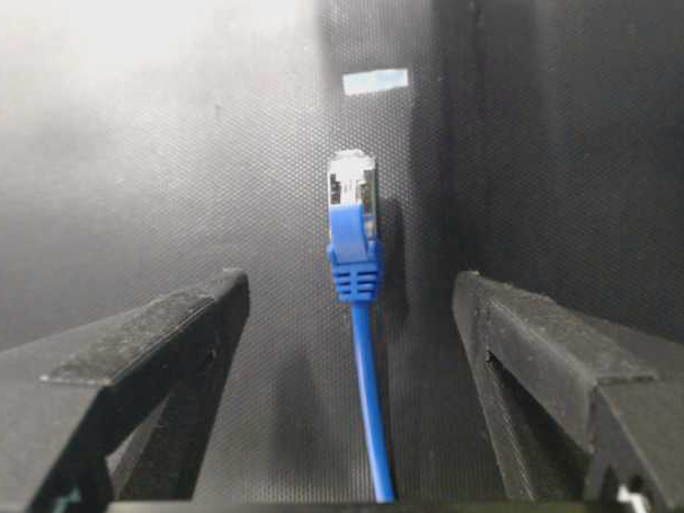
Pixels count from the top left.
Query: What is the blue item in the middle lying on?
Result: A dark textured surface
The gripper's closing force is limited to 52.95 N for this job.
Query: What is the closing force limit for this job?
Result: The closing force limit is 52.95 N.
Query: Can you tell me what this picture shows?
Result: A blue network cable with a plug on its end lies on a dark textured surface between two black gripper fingers, with a small pale strip beyond it.
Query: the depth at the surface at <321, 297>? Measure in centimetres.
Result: 18.7 cm.
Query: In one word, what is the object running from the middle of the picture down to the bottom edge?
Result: Cable
